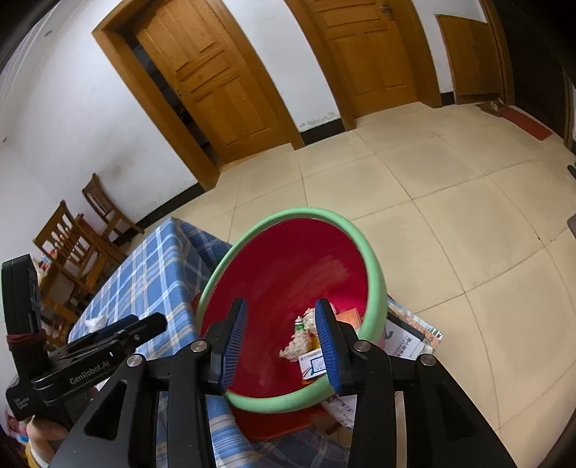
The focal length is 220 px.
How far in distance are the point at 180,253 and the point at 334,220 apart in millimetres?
266

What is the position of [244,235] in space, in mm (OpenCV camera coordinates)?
(-56, -16, 325)

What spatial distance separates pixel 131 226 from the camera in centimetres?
216.9

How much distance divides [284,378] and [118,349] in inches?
12.79

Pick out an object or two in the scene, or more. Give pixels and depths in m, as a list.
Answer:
- white medicine box (312, 364): 0.340 m

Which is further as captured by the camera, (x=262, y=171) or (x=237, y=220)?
(x=262, y=171)

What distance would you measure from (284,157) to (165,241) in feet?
4.85

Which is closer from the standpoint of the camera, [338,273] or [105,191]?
[338,273]

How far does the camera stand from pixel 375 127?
1427 millimetres

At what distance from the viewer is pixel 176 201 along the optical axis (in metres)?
2.01

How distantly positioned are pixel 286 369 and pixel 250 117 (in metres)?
1.93

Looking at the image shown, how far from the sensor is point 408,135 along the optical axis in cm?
120.1

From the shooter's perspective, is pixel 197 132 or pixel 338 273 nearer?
pixel 338 273

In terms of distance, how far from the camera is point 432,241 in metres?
0.72

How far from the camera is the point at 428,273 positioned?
658 millimetres

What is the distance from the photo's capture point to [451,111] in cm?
118.6

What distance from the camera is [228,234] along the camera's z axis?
135.1 centimetres

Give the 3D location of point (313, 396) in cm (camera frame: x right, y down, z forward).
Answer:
(2.4, 12.1, 15.0)
